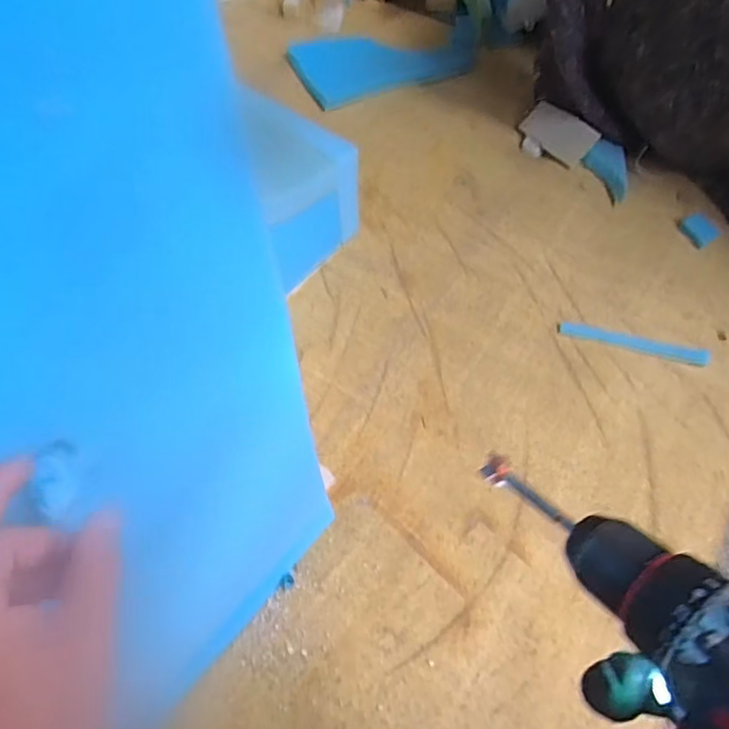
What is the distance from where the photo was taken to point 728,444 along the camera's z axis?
2.966ft

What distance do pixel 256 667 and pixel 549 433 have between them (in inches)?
20.78

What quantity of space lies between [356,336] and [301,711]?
0.537m

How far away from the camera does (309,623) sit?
0.740 meters

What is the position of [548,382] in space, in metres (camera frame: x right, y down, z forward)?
(0.294, 0.029, 0.947)

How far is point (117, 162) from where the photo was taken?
76.1 centimetres

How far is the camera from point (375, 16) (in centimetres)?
147.1

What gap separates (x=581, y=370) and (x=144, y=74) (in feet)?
2.487

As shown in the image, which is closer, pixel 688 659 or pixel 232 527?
pixel 688 659

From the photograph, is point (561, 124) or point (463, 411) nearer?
point (463, 411)

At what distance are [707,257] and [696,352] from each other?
0.239 meters

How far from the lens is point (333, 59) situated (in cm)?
131.8

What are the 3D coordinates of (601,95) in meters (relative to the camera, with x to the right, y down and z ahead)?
(0.442, -0.502, 1.105)

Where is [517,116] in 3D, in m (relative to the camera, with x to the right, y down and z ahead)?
(0.324, -0.525, 1.255)

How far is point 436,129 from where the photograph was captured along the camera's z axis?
1.240 meters

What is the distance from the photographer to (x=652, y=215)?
1135 millimetres

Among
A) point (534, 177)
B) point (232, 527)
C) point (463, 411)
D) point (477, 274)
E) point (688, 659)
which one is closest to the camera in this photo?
point (688, 659)

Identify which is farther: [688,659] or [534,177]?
[534,177]

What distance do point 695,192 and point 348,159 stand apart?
68.3 cm

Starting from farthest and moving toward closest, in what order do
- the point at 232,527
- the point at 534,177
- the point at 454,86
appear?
the point at 454,86 > the point at 534,177 > the point at 232,527

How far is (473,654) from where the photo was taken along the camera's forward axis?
28.98 inches

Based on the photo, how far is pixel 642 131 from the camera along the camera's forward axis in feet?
3.648

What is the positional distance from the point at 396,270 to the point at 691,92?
57.7 cm
